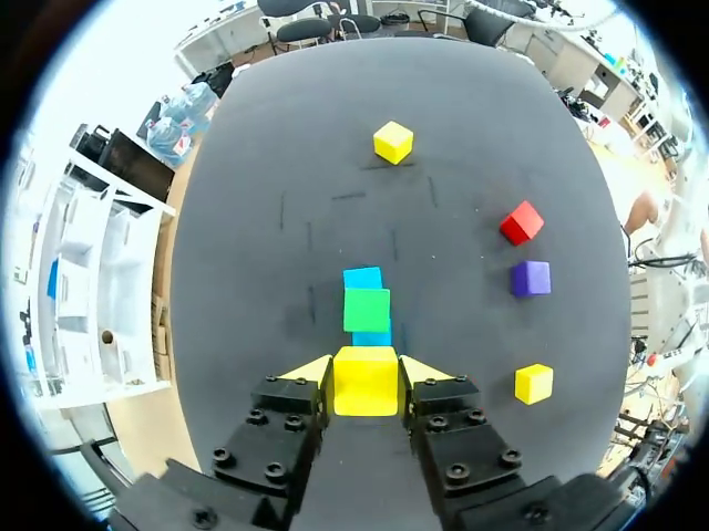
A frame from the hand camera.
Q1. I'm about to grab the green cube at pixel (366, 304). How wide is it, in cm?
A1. 3.0 centimeters

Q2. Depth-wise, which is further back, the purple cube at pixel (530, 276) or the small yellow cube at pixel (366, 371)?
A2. The purple cube

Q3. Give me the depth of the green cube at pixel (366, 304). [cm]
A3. 15.5 centimeters

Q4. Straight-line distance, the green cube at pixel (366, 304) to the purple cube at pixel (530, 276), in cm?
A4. 15.1 centimeters

